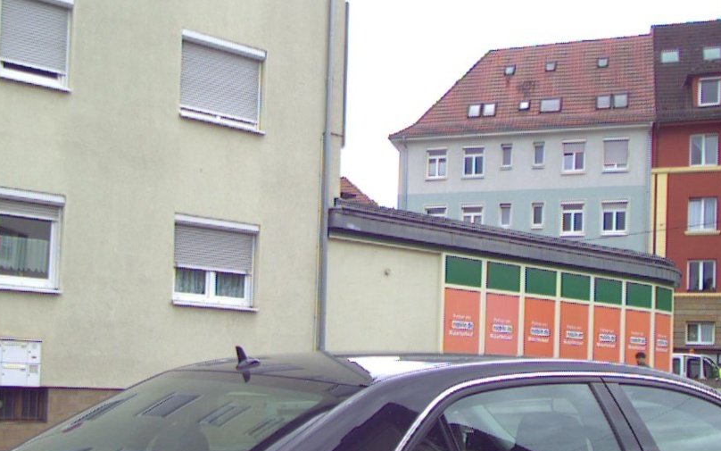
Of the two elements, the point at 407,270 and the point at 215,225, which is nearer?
the point at 215,225

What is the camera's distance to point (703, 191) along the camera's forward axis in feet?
168

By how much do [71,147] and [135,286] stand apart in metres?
2.21

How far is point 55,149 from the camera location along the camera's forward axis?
41.9ft

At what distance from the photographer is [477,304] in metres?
18.3

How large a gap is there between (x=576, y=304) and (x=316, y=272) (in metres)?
7.32

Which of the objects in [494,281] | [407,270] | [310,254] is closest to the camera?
[310,254]

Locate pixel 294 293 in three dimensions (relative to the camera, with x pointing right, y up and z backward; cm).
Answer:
(-116, -114, -1538)

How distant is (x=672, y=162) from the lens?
51405mm

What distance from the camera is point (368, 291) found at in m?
16.6

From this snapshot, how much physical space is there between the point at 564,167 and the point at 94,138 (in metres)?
42.4

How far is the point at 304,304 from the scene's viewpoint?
15.5 metres

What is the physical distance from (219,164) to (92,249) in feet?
8.80

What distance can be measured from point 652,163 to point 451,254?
3665 centimetres

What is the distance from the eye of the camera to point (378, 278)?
16.8 metres

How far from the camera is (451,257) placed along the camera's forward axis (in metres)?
17.9

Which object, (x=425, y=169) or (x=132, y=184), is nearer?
(x=132, y=184)

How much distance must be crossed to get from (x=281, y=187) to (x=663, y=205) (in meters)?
40.0

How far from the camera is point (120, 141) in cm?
1355

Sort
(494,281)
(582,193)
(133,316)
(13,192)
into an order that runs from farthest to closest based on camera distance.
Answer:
(582,193)
(494,281)
(133,316)
(13,192)

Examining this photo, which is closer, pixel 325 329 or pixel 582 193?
pixel 325 329

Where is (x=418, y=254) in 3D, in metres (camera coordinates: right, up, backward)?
(1.11, -0.55, -17.48)

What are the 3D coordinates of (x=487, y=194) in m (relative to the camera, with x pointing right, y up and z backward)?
(7.28, 1.63, -53.57)
